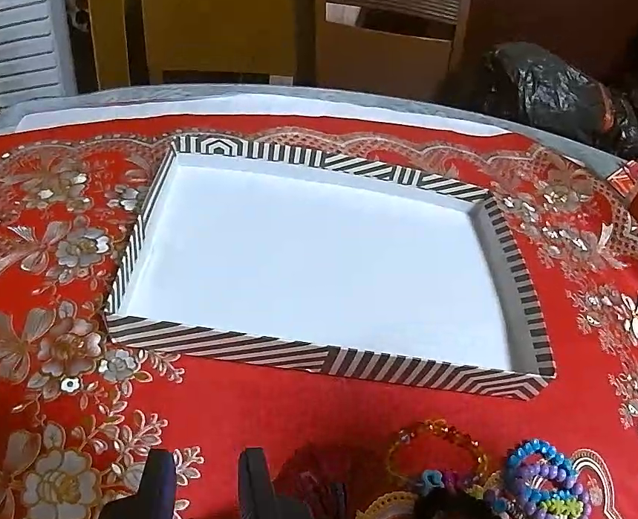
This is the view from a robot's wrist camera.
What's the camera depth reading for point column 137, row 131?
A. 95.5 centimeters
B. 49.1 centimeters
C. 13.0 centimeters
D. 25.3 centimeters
B
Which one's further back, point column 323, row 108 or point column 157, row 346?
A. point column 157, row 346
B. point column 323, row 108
B
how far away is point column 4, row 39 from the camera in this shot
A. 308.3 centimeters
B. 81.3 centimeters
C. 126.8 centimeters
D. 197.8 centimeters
B
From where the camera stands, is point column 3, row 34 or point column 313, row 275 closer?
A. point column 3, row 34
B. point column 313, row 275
B
